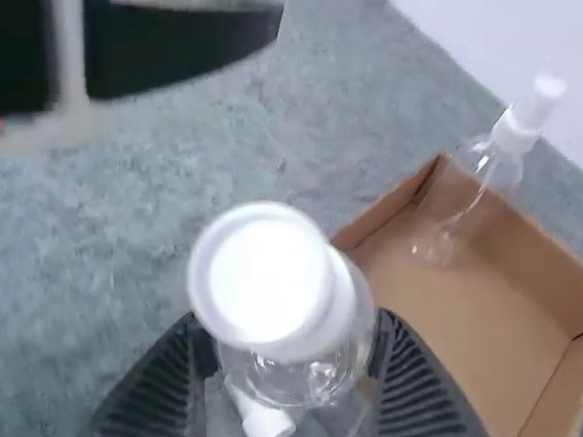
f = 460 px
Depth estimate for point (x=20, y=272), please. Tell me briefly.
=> About 10 inches from the camera.
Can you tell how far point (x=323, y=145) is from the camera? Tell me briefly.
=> Somewhere near 15 inches.
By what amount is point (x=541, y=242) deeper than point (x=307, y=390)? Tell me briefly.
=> 8 inches farther.
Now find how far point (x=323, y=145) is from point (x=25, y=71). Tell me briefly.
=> roughly 12 inches
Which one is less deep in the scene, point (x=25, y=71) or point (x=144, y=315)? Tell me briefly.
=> Point (x=25, y=71).
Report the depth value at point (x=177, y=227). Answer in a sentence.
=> It's roughly 12 inches from the lens.
